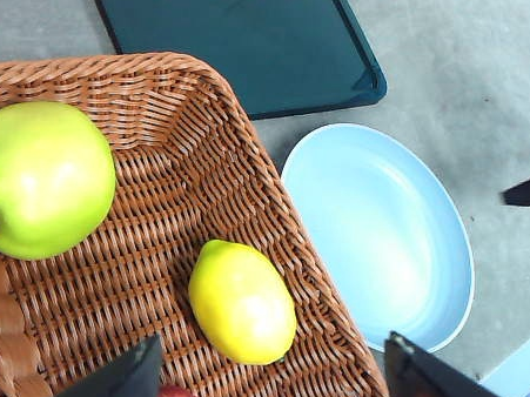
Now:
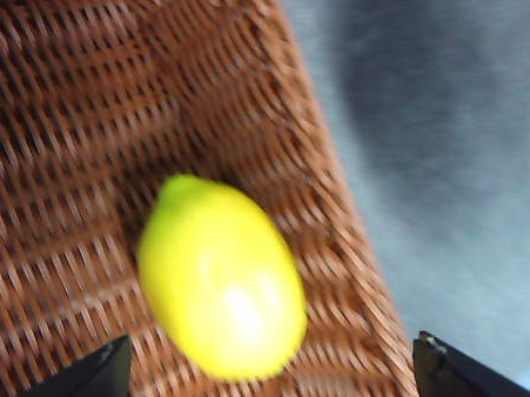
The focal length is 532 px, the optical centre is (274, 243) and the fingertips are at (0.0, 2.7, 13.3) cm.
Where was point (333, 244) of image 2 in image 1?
[309, 278]
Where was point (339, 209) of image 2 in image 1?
[311, 255]
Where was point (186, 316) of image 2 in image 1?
[226, 318]
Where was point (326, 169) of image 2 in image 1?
[300, 232]
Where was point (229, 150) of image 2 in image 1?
[236, 232]
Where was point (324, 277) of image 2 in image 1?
[305, 302]
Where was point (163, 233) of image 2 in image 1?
[210, 267]
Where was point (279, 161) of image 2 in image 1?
[269, 232]
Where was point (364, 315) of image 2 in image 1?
[334, 321]
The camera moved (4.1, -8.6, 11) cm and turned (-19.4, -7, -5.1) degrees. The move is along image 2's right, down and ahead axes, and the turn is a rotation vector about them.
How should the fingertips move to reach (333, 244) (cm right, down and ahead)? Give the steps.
Match in image 1: (309, 278)
Lens distortion: small
Without the rotation = (309, 278) rotated by (19.4, 7, 5.1) degrees = (383, 99)
Shift in y = 99 − 244 = -145 px
Pixels from centre = 99 − 243 = -144 px
Depth = (focal length × move down − pixels from centre × move ahead) / shift = (532 × (-8.6) − (-144) × 11) / (-145) = (-4575.2 − (-1584)) / (-145) = -2991.2 / (-145) = 20.6 cm
Right of the camera = (x − centre x) × depth / focal length = (333 − 274) × 20.6 / 532 = 2.3 cm
Down from the camera = (y − centre y) × depth / focal length = (244 − 243) × 20.6 / 532 = 0.0 cm
Offset = (right, down, depth) − fingertips = (2.3, 0.0, 20.6) − (0.0, 2.7, 13.3) = (2.3, -2.7, 7.3) cm
Between the fingers? no
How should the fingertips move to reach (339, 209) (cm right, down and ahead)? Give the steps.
Match in image 1: (311, 255)
Lens distortion: small
Without the rotation = (311, 255) rotated by (19.4, 7, 5.1) degrees = (389, 74)
Shift in y = 74 − 209 = -135 px
Pixels from centre = 74 − 243 = -169 px
Depth = (focal length × move down − pixels from centre × move ahead) / shift = (532 × (-8.6) − (-169) × 11) / (-135) = (-4575.2 − (-1859)) / (-135) = -2716.2 / (-135) = 20.1 cm
Right of the camera = (x − centre x) × depth / focal length = (339 − 274) × 20.1 / 532 = 2.5 cm
Down from the camera = (y − centre y) × depth / focal length = (209 − 243) × 20.1 / 532 = -1.3 cm
Offset = (right, down, depth) − fingertips = (2.5, -1.3, 20.1) − (0.0, 2.7, 13.3) = (2.5, -4.0, 6.8) cm
Between the fingers? no
